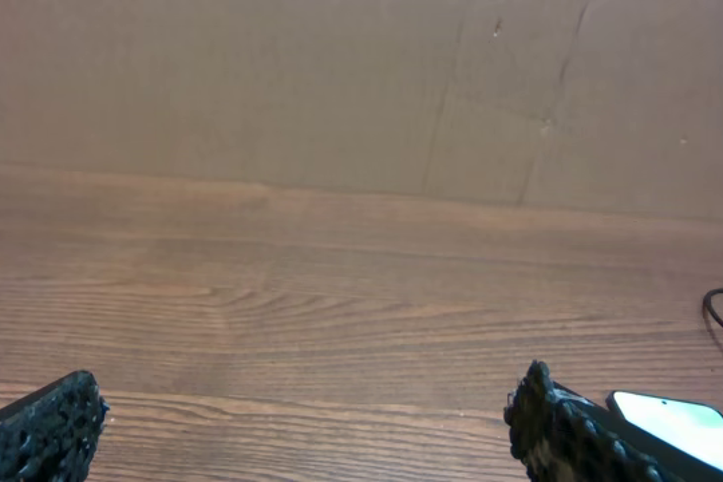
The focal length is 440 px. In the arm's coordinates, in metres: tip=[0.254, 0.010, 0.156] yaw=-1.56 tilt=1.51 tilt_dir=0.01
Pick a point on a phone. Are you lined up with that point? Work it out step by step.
Phone: at (676, 418)
Spot straight below the gripper: below the image
Offset right in the image ≈ 0.272 m
Offset up in the image ≈ 0.138 m
Image right, in the arm's axes = (cos(yaw), sin(yaw)) = (cos(-1.56), sin(-1.56)) = (0.011, -1.000)
Image up, in the arm's axes = (-sin(yaw), cos(yaw)) = (1.000, 0.011)
Move = offset right * image right + offset up * image up = 0.272 * (0.011, -1.000) + 0.138 * (1.000, 0.011) = (0.141, -0.270) m
Goal = tip + move = (0.254, 0.010) + (0.141, -0.270) = (0.395, -0.260) m
Distance to move = sqrt(0.141^2 + (-0.270)^2) = 0.305 m
Lined up (within 0.02 m)? 0.305 >= 0.02, so no
